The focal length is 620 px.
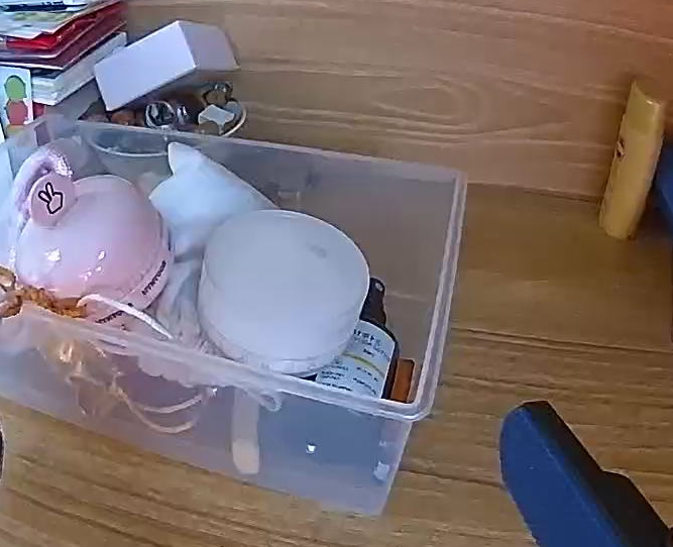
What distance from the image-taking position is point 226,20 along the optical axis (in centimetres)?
40.9

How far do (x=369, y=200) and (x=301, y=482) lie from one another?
0.509 ft

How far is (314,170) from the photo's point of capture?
0.325 meters

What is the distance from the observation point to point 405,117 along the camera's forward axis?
430 mm

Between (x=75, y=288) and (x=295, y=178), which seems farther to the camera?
(x=295, y=178)

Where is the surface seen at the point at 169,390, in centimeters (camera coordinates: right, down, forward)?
(-5.9, 4.2, 21.6)

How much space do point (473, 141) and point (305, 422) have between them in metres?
0.289

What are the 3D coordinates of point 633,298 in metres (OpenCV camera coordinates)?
(0.182, 0.017, 0.350)

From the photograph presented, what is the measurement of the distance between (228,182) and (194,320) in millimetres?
64

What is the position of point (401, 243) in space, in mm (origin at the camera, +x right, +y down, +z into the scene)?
(35, -16, 337)

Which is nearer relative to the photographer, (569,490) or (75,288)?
(569,490)

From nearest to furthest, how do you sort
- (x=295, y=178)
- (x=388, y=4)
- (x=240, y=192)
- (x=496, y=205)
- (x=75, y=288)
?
1. (x=75, y=288)
2. (x=240, y=192)
3. (x=295, y=178)
4. (x=388, y=4)
5. (x=496, y=205)

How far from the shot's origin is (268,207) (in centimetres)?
26.9

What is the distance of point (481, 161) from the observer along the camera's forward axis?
43.9cm

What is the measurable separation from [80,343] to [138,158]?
173 millimetres

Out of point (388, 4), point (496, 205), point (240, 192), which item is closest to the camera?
point (240, 192)

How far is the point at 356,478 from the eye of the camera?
221mm

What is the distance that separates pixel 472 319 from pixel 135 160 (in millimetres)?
217

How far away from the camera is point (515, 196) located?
440 millimetres

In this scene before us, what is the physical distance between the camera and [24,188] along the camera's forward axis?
0.958ft

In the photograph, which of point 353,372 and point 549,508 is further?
point 353,372

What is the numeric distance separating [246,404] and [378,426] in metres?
0.046

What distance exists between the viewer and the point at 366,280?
0.238 m
